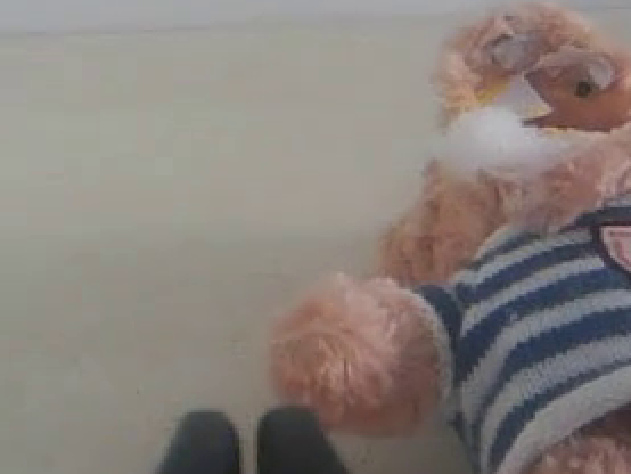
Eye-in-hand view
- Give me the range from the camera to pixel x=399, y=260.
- 41 cm
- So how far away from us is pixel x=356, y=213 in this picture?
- 50 cm
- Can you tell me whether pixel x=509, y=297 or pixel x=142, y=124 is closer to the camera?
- pixel x=509, y=297
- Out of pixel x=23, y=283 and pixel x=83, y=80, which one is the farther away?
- pixel x=83, y=80
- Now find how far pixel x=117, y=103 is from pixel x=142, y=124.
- 3 cm
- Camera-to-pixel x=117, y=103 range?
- 60 cm
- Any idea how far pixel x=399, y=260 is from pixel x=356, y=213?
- 10 cm
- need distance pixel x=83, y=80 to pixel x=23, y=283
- 20 cm
